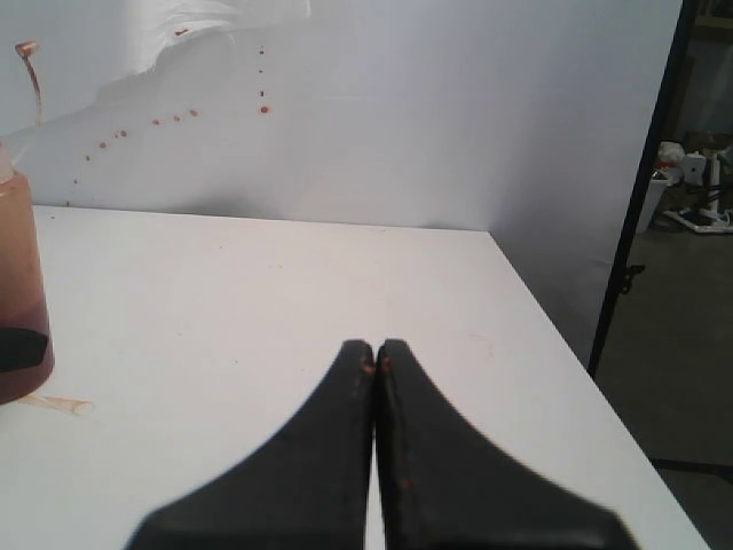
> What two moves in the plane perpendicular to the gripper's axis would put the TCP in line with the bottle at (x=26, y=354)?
To line the gripper up with the bottle at (x=26, y=354) in its own frame, it should move 19.7 centimetres to the left and 9.9 centimetres down.
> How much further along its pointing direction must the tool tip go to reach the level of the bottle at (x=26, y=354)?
The forward distance from the fingertips along the approach axis to the bottle is 19.2 centimetres.
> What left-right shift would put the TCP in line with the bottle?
Taken left-right from the claw, the bottle is located 19.7 centimetres to the left.
